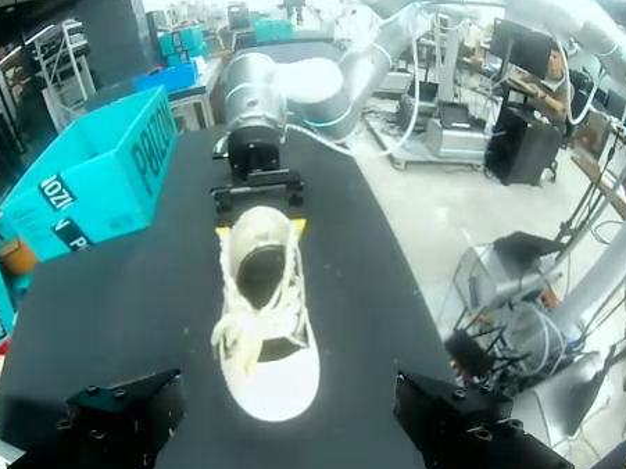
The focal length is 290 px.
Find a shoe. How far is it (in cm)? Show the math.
Position in the image: (261, 339)
Endpoints: (218, 321), (306, 308)
Apparent size = sqrt((306 - 218)**2 + (321 - 308)**2) = 89 px
Actual size ~ 8.1 cm
Distance = focal length * actual size / apparent size = 290 * 8.1 / 89 = 26.4 cm
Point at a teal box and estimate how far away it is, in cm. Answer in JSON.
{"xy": [92, 188], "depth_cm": 37.0}
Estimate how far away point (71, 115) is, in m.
2.755
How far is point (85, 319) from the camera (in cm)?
35.7
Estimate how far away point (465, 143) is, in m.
1.585
